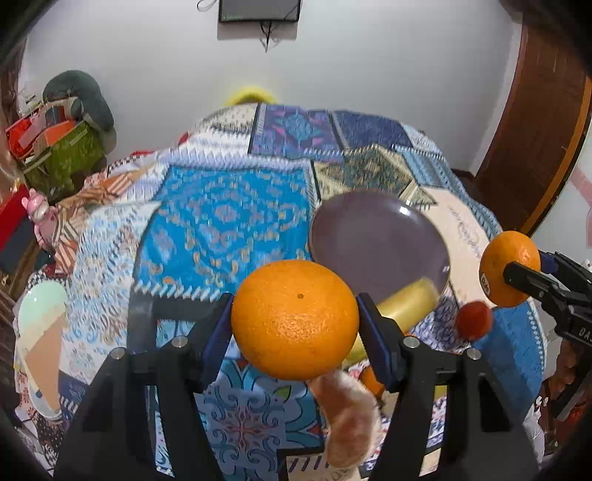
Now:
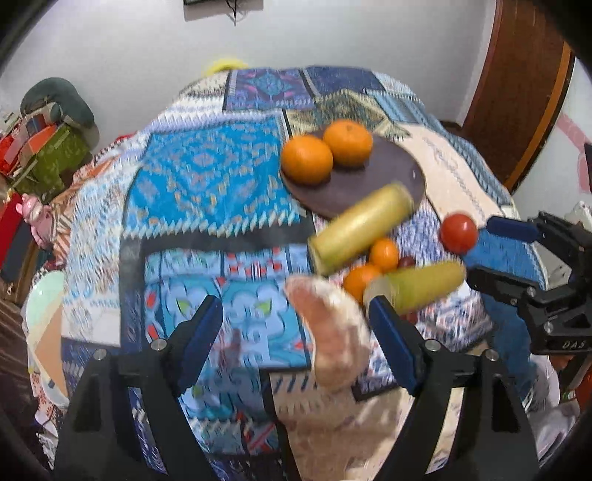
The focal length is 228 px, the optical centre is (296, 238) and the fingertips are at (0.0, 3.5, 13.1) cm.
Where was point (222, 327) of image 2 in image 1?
[243, 412]
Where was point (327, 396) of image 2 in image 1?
[337, 473]
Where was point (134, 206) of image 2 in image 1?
[147, 259]
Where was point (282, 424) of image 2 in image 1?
out of view
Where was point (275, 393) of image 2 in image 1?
[290, 472]
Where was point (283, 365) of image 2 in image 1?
[299, 448]
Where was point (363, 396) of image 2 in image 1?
[368, 472]
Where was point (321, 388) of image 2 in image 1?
[331, 467]
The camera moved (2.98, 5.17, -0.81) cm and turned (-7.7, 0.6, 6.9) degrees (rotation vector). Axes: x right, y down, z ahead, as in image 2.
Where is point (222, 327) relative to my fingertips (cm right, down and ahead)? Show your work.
Same point in image 1: (243, 412)
Lens distortion: too large to triangulate
Depth ≈ 16.3 cm
Right of the camera ≈ -5.8 cm
Down from the camera ≈ 7.0 cm
Offset = (right, down, depth) - fingertips = (-5.8, 7.0, 16.3) - (0.0, 3.5, 13.1) = (-5.8, 3.5, 3.2) cm
Is that point where the fingertips would close? no
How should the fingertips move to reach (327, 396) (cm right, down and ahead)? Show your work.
Same point in image 1: (337, 473)
Lens distortion: too large to triangulate
Depth ≈ 13.5 cm
Right of the camera ≈ 2.2 cm
Down from the camera ≈ 11.4 cm
Offset = (right, down, depth) - fingertips = (2.2, 11.4, 13.5) - (0.0, 3.5, 13.1) = (2.2, 7.9, 0.4) cm
Is that point where the fingertips would close? no
